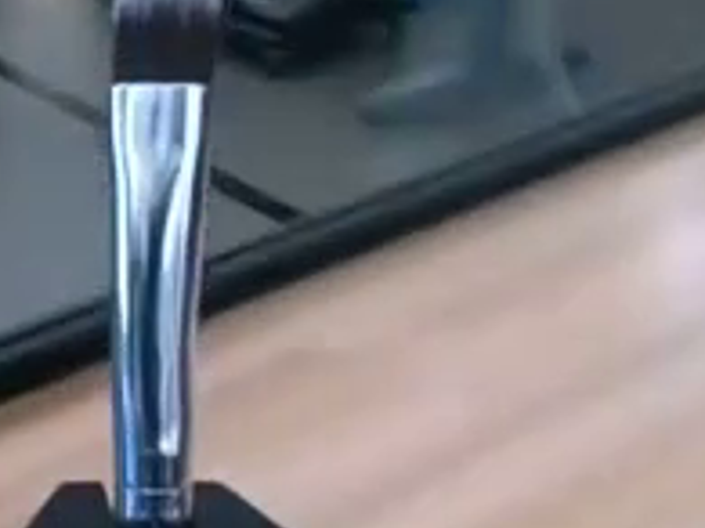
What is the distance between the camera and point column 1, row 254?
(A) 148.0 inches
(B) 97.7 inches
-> B
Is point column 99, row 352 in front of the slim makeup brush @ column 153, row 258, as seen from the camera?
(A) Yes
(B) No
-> B
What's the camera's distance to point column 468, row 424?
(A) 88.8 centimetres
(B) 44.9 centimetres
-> B
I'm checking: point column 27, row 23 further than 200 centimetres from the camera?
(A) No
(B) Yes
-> B
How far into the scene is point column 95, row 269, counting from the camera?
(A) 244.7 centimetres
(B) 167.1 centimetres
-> A
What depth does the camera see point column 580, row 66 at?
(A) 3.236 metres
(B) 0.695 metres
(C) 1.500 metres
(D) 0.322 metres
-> A
